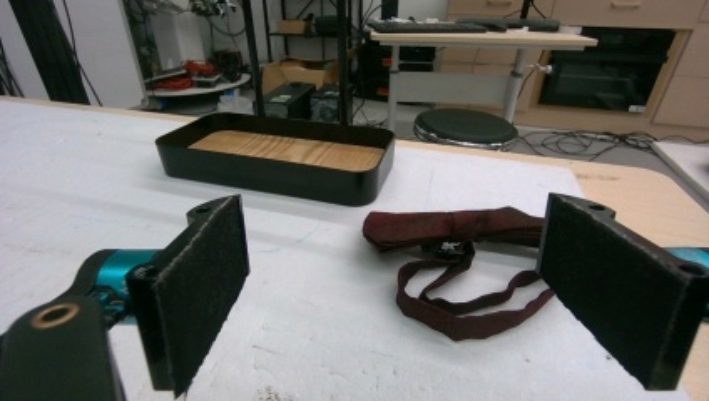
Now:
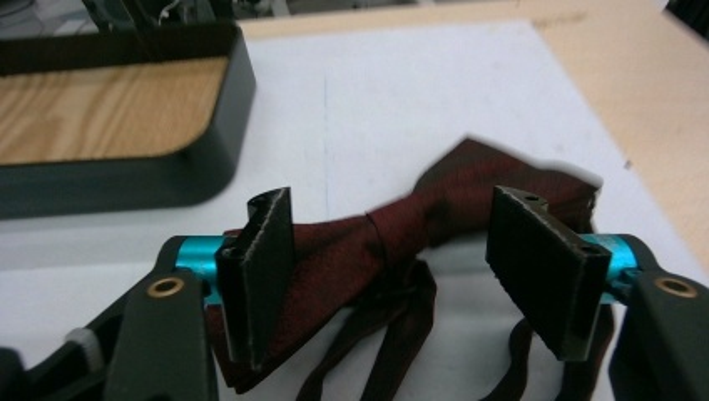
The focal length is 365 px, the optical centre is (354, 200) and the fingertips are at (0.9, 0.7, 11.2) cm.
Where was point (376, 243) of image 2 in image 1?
[451, 222]
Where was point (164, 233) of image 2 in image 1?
[336, 213]
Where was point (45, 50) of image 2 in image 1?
[285, 125]
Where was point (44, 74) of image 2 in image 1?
[282, 136]
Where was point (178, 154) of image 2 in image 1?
[358, 174]
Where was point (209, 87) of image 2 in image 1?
[369, 159]
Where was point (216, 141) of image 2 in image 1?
[375, 177]
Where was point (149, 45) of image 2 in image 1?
[341, 133]
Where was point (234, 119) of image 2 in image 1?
[384, 172]
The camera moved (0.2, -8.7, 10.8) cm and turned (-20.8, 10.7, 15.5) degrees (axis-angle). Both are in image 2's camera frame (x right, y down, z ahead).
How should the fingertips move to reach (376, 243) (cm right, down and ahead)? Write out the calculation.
Match in image 1: (451, 222)
Lens distortion: small
Without the rotation = (451, 222) rotated by (20.8, -10.7, -15.5) degrees = (368, 70)
Disparity in y = 70 - 243 = -173 px
Pixels from centre = 70 - 200 = -130 px
Depth = (focal length × move down - pixels from centre × move ahead) / disparity = (365 × (-8.7) - (-130) × 10.8) / (-173) = (-3175.5 - (-1404)) / (-173) = -1771.5 / (-173) = 10.2 cm
Right of the camera = (x - centre x) × depth / focal length = (376 - 354) × 10.2 / 365 = 0.6 cm
Down from the camera = (y - centre y) × depth / focal length = (243 - 200) × 10.2 / 365 = 1.2 cm
From the fingertips = (right, down, depth) - fingertips = (0.6, 1.2, 10.2) - (0.9, 0.7, 11.2) = (-0.3, 0.5, -1.0) cm
Between the fingers? yes
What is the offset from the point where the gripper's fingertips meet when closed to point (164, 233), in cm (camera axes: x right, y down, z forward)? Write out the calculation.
Match in image 1: (336, 213)
Lens distortion: small
Without the rotation = (336, 213) rotated by (20.8, -10.7, -15.5) degrees = (249, 91)
Disparity in y = 91 - 233 = -142 px
Pixels from centre = 91 - 200 = -109 px
Depth = (focal length × move down - pixels from centre × move ahead) / disparity = (365 × (-8.7) - (-109) × 10.8) / (-142) = (-3175.5 - (-1177.2)) / (-142) = -1998.3 / (-142) = 14.1 cm
Right of the camera = (x - centre x) × depth / focal length = (164 - 354) × 14.1 / 365 = -7.3 cm
Down from the camera = (y - centre y) × depth / focal length = (233 - 200) × 14.1 / 365 = 1.3 cm
From the fingertips = (right, down, depth) - fingertips = (-7.3, 1.3, 14.1) - (0.9, 0.7, 11.2) = (-8.2, 0.6, 2.9) cm
Between the fingers? no
